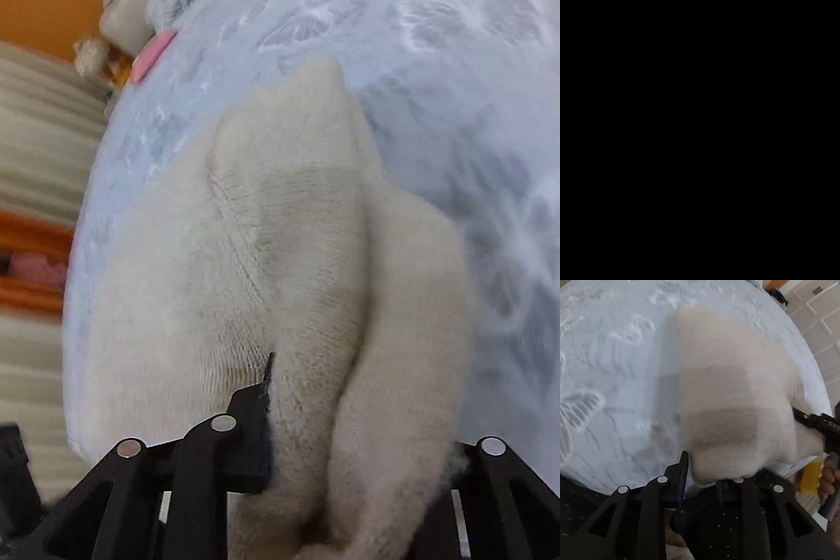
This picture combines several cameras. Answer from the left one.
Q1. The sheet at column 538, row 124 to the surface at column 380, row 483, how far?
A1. 15.4 cm

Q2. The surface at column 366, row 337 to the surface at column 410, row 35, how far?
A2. 20.2 cm

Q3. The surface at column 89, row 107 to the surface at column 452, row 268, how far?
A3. 252.0 cm

